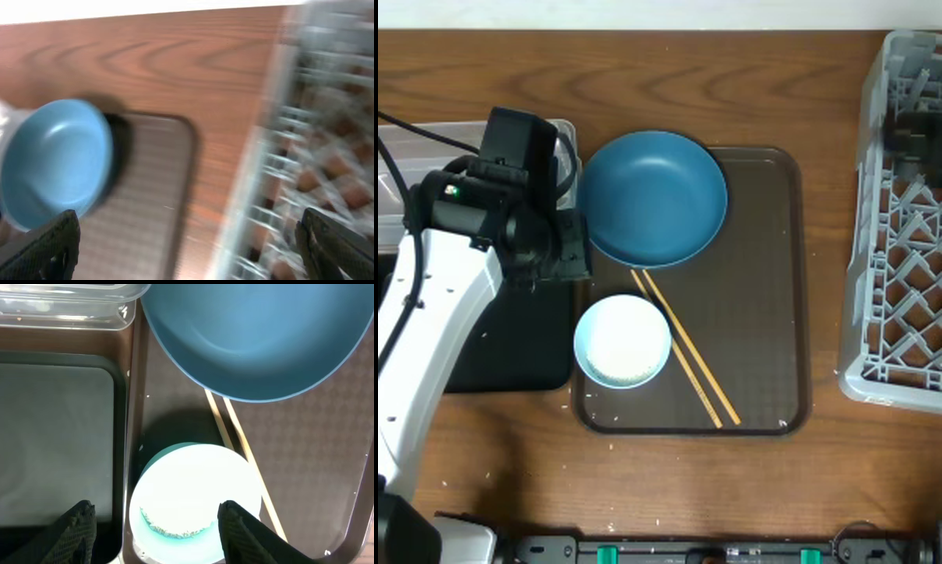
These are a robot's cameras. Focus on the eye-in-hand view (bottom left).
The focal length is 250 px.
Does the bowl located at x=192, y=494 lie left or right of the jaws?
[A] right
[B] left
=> A
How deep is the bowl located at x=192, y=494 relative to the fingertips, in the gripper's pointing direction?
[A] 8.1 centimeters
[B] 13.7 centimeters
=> B
